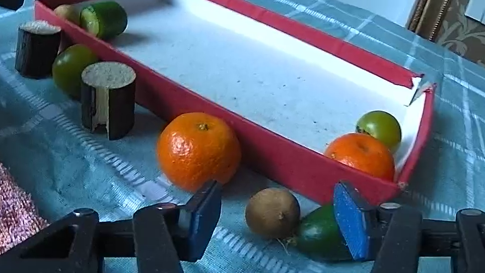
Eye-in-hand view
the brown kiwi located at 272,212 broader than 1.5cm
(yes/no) yes
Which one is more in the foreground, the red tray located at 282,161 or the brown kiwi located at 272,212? The closer one is the brown kiwi.
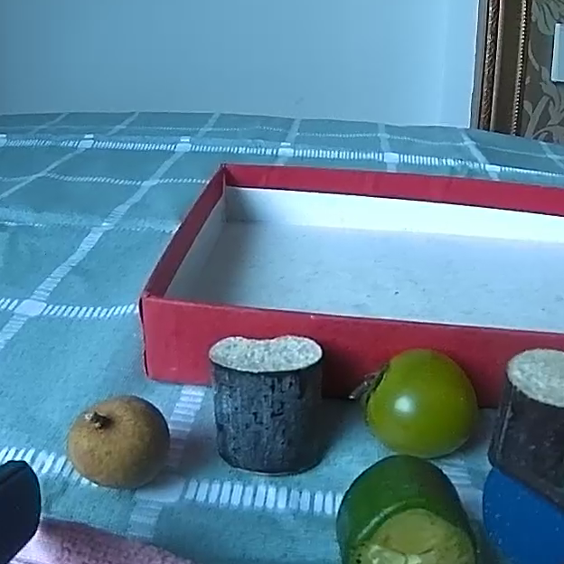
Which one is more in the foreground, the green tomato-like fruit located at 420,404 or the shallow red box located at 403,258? The closer one is the green tomato-like fruit.
